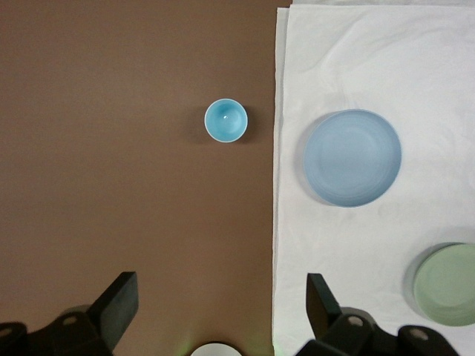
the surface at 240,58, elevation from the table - 0 millimetres
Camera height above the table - 600 millimetres
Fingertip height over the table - 450 millimetres
